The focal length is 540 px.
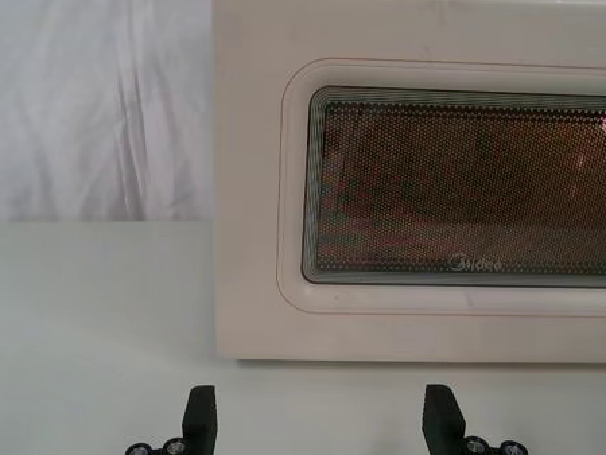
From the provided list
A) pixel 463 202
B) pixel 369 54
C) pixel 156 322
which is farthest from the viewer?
pixel 156 322

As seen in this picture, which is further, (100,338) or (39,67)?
(39,67)

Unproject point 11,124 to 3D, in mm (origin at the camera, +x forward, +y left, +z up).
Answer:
(631, 352, 125)

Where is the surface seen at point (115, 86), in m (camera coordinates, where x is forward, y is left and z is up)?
(0.631, 0.225, 0.169)

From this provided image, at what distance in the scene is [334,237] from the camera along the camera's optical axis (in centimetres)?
33.8

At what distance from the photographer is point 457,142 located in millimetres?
320

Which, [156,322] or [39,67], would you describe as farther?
[39,67]

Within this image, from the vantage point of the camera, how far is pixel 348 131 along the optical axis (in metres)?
0.31

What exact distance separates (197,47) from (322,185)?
381mm

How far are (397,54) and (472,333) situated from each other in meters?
0.20

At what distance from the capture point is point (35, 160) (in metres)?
0.65

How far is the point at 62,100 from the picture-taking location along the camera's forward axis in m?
0.63

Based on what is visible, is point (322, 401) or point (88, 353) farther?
point (88, 353)

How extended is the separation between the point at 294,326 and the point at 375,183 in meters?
0.11

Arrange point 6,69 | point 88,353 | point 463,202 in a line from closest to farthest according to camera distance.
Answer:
point 463,202
point 88,353
point 6,69

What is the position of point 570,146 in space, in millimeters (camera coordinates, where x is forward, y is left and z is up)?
(326, -162, 50)

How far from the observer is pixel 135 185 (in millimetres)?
679

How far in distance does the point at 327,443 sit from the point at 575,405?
0.17 metres

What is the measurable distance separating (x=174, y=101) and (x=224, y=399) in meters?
0.41

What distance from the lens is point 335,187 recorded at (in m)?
0.32

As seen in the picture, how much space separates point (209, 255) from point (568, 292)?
13.23 inches

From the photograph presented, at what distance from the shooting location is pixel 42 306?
1.493 feet

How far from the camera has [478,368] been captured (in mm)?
393
